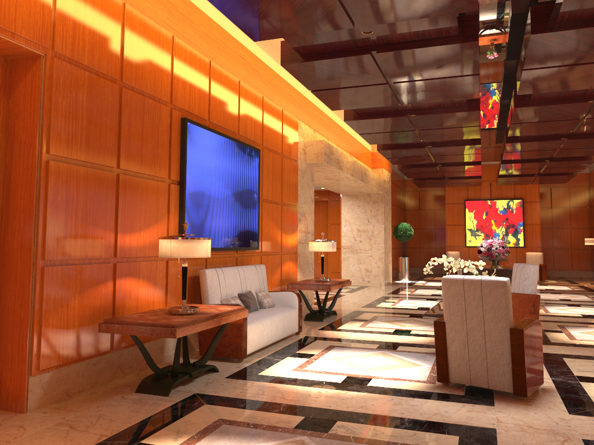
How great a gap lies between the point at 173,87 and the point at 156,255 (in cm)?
180

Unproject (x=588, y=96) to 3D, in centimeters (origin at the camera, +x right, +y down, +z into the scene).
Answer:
(421, -153, 743)

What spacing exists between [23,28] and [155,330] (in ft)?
7.90

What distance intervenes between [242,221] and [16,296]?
337 centimetres

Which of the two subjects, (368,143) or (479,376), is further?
(368,143)

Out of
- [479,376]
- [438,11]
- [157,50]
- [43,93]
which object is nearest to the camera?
[43,93]

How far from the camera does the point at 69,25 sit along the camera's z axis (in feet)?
13.4

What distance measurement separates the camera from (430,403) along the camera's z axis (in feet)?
13.0

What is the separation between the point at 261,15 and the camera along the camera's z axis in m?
4.65

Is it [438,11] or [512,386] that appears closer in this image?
[512,386]

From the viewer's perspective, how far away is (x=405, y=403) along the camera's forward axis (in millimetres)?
3953

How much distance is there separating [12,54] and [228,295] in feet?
10.7

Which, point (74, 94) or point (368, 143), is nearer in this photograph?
point (74, 94)

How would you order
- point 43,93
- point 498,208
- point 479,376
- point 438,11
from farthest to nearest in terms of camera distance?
point 498,208 > point 438,11 > point 479,376 > point 43,93

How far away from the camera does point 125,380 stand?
456 cm

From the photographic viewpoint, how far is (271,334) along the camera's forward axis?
5914 mm

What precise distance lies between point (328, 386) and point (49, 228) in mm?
2606

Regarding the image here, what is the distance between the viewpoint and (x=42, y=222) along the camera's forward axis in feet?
12.5

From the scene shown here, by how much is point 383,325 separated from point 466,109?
3566 millimetres

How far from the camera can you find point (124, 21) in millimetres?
4742

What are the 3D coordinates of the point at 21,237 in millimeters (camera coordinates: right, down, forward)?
(-2045, 262, 3810)

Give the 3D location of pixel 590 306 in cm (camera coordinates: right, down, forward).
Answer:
(586, 209, 1024)

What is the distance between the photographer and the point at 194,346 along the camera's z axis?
5.83 meters
